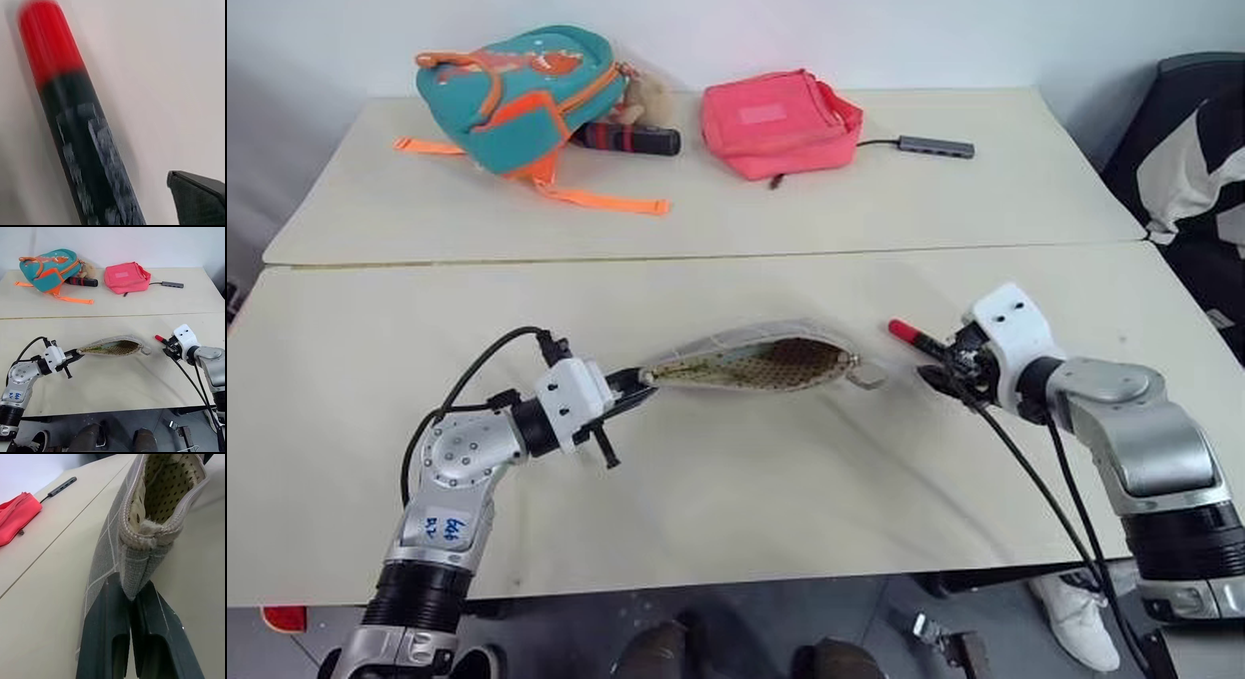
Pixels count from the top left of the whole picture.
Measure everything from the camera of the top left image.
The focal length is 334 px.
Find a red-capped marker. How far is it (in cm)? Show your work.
Position in the image: (93, 165)
Edges: (72, 192), (125, 172)
Apparent size = sqrt((125 - 72)^2 + (192 - 172)^2) = 57 px
Physical size ≈ 1.7 cm
Distance = focal length * physical size / apparent size = 334 * 1.7 / 57 = 10.0 cm
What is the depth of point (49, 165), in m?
0.111
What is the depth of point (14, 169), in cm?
10.7
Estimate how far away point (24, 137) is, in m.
0.111
